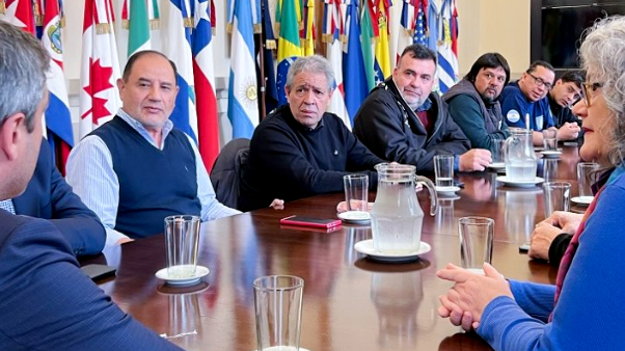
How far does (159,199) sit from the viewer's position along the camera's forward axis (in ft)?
9.43

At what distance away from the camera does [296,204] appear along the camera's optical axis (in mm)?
2770

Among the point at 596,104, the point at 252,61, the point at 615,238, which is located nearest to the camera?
the point at 615,238

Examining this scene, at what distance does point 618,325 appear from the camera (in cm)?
110

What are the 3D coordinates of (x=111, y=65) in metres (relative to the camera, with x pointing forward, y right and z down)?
(4.40, -1.02, -0.55)

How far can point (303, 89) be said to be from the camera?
138 inches

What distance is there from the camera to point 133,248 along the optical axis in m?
2.05

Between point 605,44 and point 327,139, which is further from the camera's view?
point 327,139

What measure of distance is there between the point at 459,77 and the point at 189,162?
251 inches

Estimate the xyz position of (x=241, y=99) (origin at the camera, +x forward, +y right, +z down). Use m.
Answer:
(5.33, -0.44, -0.47)

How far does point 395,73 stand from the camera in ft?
14.9

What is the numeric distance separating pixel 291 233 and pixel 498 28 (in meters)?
7.32

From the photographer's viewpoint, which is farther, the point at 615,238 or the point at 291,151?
the point at 291,151

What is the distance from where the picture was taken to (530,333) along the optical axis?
1192 mm

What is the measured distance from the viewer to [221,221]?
2.42 metres

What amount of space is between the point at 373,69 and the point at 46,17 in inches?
121

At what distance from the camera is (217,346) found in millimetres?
1295

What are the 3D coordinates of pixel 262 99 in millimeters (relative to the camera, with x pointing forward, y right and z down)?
(5672, -331, -502)

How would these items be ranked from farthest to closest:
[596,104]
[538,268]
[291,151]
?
[291,151]
[538,268]
[596,104]

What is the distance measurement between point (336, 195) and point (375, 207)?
3.72 ft

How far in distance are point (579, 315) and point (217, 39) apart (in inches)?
180

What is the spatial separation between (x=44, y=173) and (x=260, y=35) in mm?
3442

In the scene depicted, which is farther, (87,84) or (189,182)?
(87,84)
